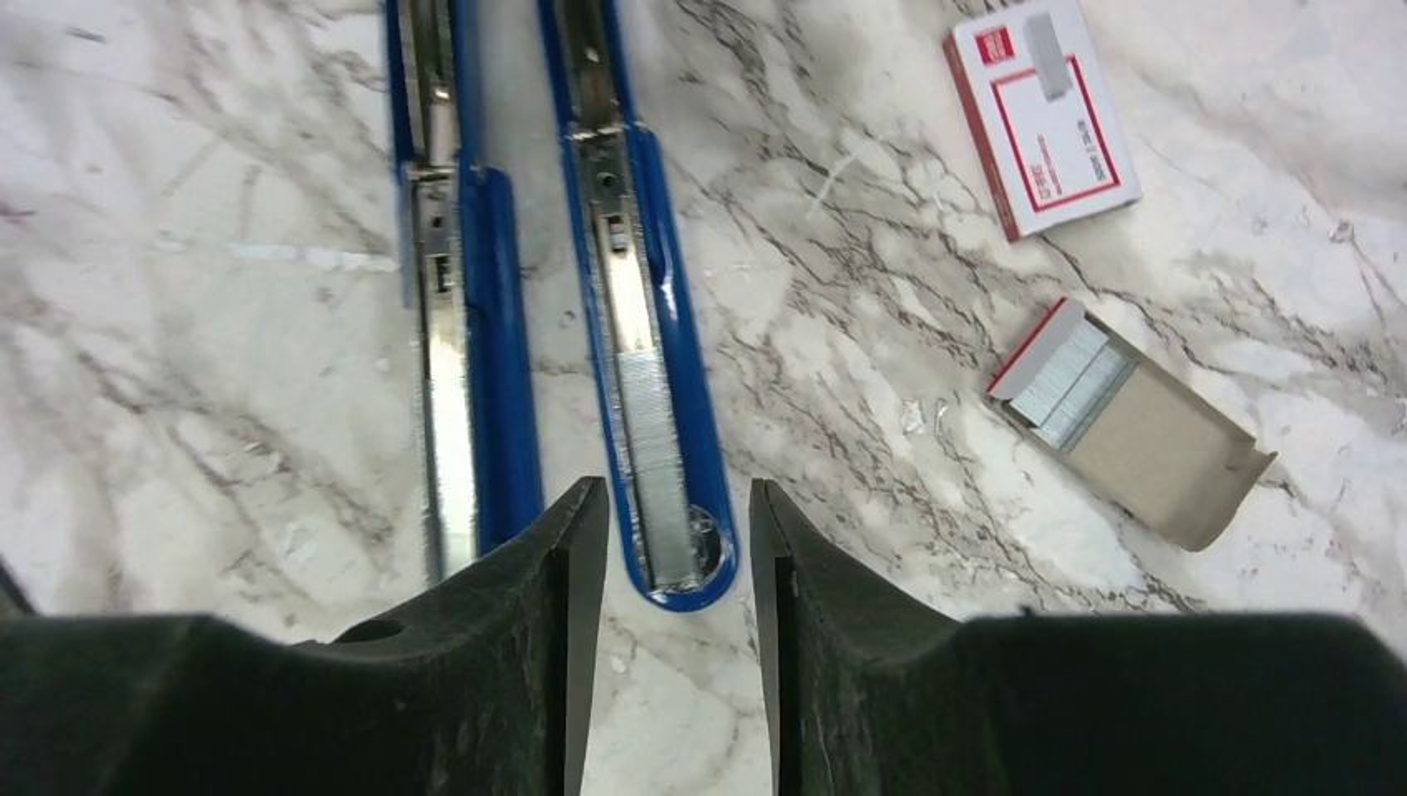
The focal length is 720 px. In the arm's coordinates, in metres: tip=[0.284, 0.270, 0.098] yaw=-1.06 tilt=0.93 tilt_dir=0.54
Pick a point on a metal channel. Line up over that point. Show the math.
Metal channel: pixel (671, 556)
Spot straight below the gripper: (702, 476)
Offset right in the image ≈ -0.009 m
Offset up in the image ≈ -0.022 m
Image right, in the arm's axes = (cos(yaw), sin(yaw)) = (cos(-1.06), sin(-1.06)) = (0.489, -0.872)
Image up, in the arm's axes = (-sin(yaw), cos(yaw)) = (0.872, 0.489)
Move = offset right · image right + offset up · image up = -0.009 · (0.489, -0.872) + (-0.022) · (0.872, 0.489) = (-0.024, -0.003) m
Target = tip + move = (0.284, 0.270) + (-0.024, -0.003) = (0.260, 0.267) m
Distance to move = √((-0.024)² + (-0.003)²) = 0.024 m
Lined up already (within 0.02 m)? 0.024 ≥ 0.02, so no
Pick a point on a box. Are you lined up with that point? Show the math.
Box: pixel (1032, 90)
Spot straight below the gripper: (702, 476)
Offset right in the image ≈ 0.102 m
Offset up in the image ≈ 0.117 m
Image right, in the arm's axes = (cos(yaw), sin(yaw)) = (cos(-1.06), sin(-1.06)) = (0.489, -0.872)
Image up, in the arm's axes = (-sin(yaw), cos(yaw)) = (0.872, 0.489)
Move = offset right · image right + offset up · image up = 0.102 · (0.489, -0.872) + 0.117 · (0.872, 0.489) = (0.152, -0.032) m
Target = tip + move = (0.284, 0.270) + (0.152, -0.032) = (0.436, 0.238) m
Distance to move = √(0.152² + (-0.032)²) = 0.155 m
Lined up (within 0.02 m)? 0.155 ≥ 0.02, so no
